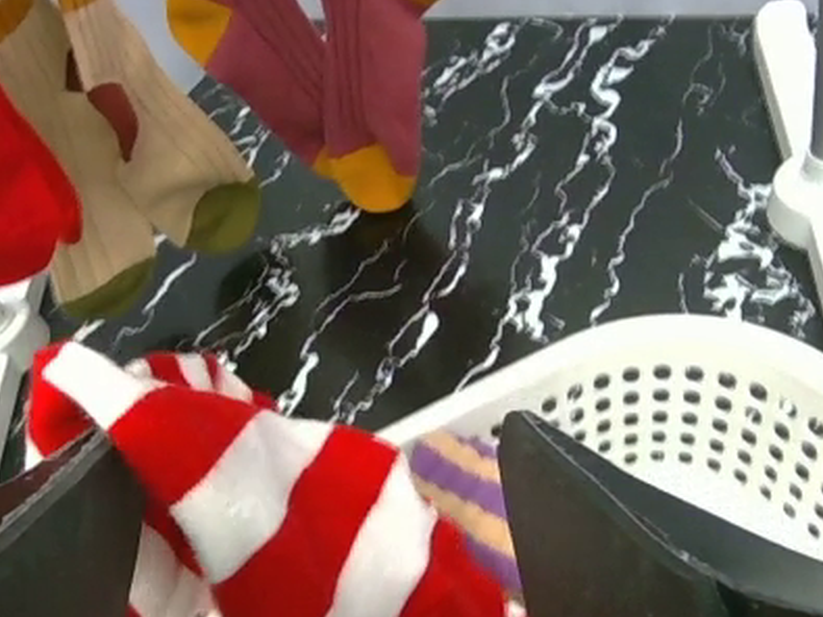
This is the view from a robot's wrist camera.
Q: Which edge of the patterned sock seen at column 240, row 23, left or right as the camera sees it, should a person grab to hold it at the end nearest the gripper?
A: right
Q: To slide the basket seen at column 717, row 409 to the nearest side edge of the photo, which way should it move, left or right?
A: right
